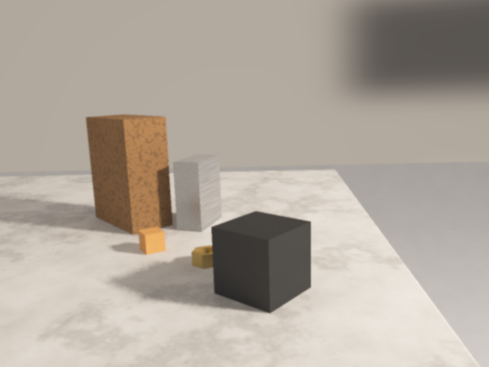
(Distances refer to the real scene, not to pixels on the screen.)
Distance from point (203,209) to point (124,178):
100 mm
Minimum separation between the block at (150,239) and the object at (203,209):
55 mm
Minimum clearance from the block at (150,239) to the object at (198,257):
46 mm
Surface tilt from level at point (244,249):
90°
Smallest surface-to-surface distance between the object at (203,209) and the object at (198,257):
87 mm
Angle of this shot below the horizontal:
12°
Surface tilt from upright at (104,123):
1°
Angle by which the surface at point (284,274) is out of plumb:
0°
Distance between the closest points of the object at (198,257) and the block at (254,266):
38 mm
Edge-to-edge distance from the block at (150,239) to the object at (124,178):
52 mm
